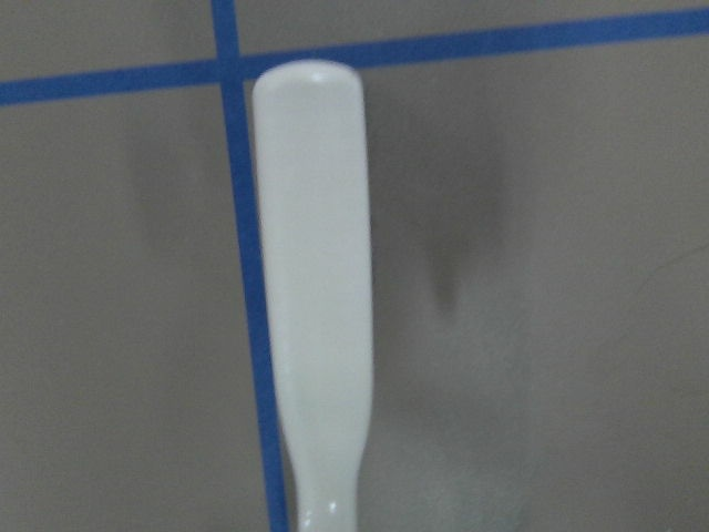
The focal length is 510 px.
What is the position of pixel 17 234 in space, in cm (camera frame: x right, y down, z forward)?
(-16.0, -1.4, 24.1)

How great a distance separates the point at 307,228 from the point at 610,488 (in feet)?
0.675

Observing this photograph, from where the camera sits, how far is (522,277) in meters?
0.233

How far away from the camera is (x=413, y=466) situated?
256 mm

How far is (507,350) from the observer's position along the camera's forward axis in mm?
241

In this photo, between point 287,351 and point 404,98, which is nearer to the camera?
point 287,351

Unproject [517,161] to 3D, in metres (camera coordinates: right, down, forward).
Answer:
(0.070, -0.045, 0.222)

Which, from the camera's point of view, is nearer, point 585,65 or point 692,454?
point 585,65

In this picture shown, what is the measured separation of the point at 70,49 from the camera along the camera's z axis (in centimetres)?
22.1

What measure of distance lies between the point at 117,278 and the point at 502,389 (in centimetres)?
19.1

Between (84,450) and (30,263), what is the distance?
0.100m

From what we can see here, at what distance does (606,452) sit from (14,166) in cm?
31.0

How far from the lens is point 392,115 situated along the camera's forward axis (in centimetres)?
22.0

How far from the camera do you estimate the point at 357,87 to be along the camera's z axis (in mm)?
173

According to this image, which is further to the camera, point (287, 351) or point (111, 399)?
point (111, 399)

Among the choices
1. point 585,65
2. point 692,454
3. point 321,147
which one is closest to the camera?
point 321,147

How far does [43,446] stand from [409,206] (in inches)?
8.82

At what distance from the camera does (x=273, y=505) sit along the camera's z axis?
0.266m

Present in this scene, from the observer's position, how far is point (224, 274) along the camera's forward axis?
240 millimetres

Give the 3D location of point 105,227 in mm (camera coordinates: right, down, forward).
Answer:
(-116, -17, 238)

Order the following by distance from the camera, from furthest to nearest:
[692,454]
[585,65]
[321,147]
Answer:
[692,454] → [585,65] → [321,147]

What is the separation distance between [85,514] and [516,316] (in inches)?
9.73

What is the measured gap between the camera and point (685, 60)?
0.686 feet
